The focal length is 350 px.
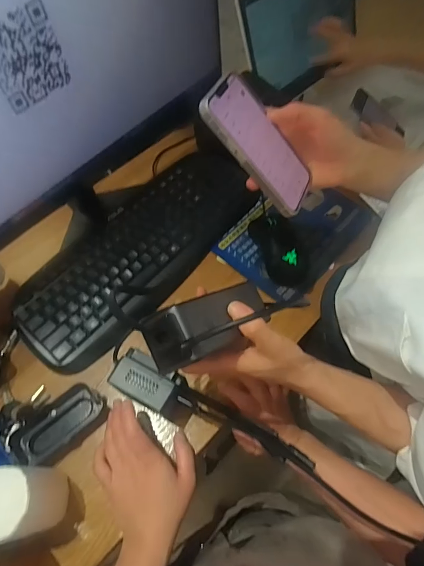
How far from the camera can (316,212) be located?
0.577 metres

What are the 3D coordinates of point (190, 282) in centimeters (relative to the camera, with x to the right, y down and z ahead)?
(-3.2, -0.1, 53.1)

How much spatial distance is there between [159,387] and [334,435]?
324 millimetres

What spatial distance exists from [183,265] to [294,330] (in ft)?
0.619

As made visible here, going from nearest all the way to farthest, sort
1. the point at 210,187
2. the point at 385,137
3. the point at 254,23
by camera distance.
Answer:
the point at 210,187 → the point at 254,23 → the point at 385,137

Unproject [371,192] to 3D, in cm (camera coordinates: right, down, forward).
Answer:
(18.9, -10.7, 41.7)

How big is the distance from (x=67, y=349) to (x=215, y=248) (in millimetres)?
261

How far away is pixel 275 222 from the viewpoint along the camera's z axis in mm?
532

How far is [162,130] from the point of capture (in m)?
0.669

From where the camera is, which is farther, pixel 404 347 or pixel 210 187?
pixel 210 187

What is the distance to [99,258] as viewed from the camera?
0.523 metres

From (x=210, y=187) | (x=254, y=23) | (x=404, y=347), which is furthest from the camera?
(x=254, y=23)

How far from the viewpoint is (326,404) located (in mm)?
361

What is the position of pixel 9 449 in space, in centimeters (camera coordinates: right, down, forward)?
(-24.0, 19.8, 41.8)

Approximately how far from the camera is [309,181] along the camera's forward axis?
406 millimetres

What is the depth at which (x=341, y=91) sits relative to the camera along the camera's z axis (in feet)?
2.936

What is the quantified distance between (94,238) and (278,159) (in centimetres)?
30.7

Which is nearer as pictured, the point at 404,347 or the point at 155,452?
the point at 404,347

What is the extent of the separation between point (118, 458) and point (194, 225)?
0.339m

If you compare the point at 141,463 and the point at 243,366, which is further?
the point at 141,463

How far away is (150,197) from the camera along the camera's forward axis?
0.568m

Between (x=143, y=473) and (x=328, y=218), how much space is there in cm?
44.9

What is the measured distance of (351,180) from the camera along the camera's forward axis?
40.2cm
